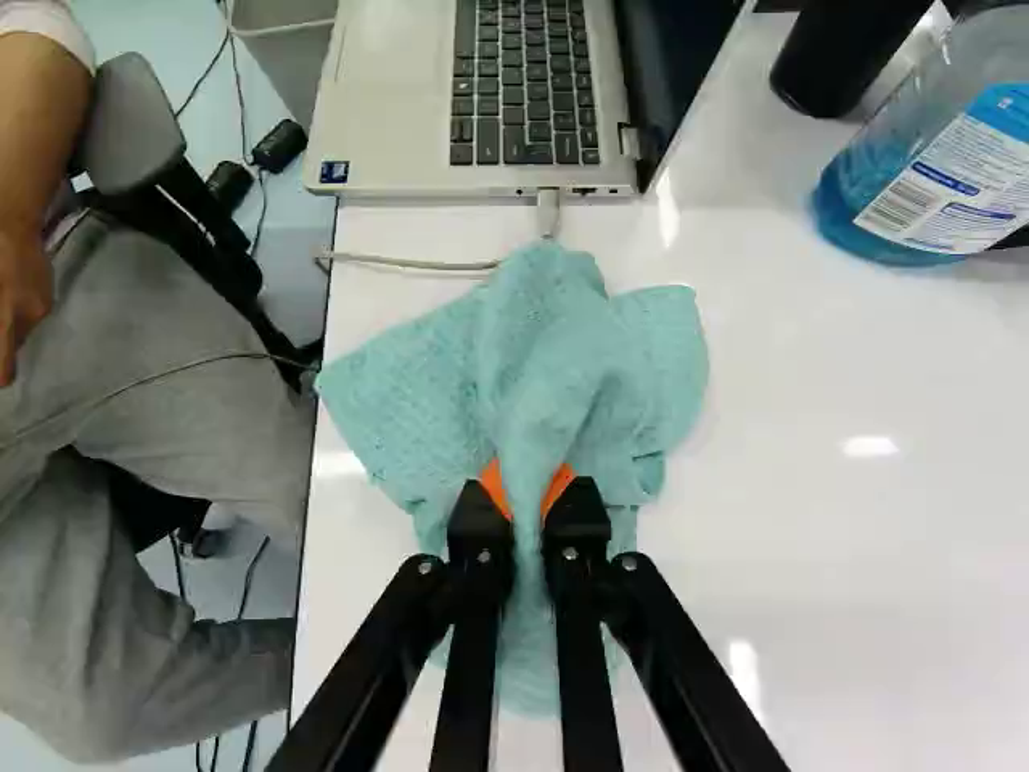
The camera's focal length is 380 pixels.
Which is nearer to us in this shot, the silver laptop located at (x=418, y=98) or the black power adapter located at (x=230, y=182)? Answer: silver laptop
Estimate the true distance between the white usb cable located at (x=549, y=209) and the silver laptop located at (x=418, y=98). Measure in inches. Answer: 5.0
